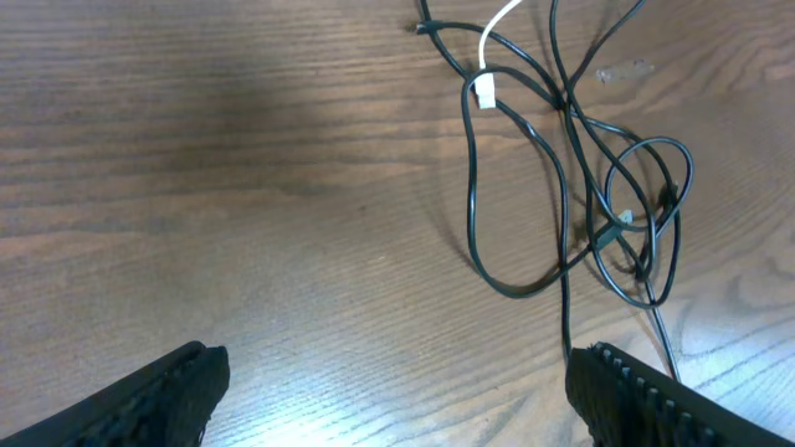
### Tell me the sideways offset of the white plug at pixel <485, 82> relative to the end effector.
A. left: 69 millimetres
B. right: 69 millimetres
B

### How far away does the white plug at pixel <485, 82> sit from the point where this was shot?
A. 182 millimetres
B. 328 millimetres
C. 101 millimetres
D. 593 millimetres
B

### For the white plug at pixel <485, 82>, give the up-or-down offset from the gripper's boresight in the wrist image.
A. down: 31 millimetres
B. up: 31 millimetres
B

